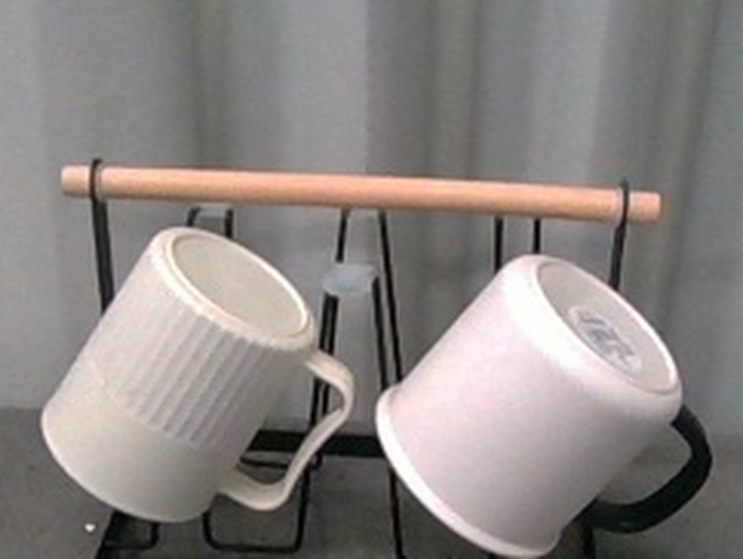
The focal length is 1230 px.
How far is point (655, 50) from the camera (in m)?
0.603
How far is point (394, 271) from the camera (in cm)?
57.1
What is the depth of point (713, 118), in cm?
63.8
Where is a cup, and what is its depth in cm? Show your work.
Pixel: (155, 416)
Edges: (130, 511), (282, 277)
Size in the image = √((282 - 130)² + (511 - 277)²) = 279 px
Physical size ≈ 11.5 cm
Distance = focal length · physical size / size in the image = 1230 · 11.5 / 279 = 50.7 cm
